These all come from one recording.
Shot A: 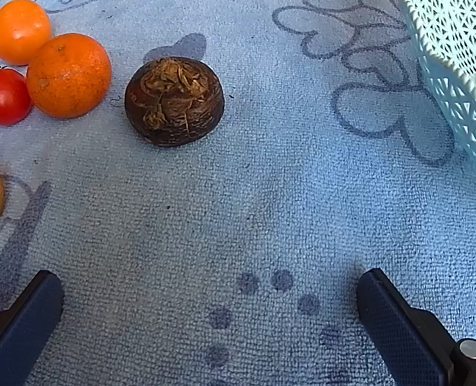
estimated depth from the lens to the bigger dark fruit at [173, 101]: 5.1 inches
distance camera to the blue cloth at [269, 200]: 5.1 inches
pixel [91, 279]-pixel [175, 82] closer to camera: Pixel [91, 279]
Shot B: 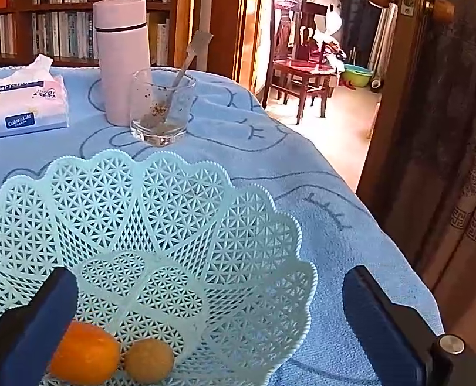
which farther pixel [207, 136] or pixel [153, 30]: Pixel [153, 30]
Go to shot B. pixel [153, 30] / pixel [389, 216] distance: 42.6 inches
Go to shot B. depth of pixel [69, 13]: 51.3 inches
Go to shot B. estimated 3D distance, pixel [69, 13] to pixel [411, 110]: 54.9 inches
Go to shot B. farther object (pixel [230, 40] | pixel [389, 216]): Pixel [230, 40]
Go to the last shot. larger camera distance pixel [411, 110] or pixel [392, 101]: Pixel [411, 110]
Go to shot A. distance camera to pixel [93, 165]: 5.3 inches
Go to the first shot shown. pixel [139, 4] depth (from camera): 7.9 inches
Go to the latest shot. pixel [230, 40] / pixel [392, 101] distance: 35.5 inches
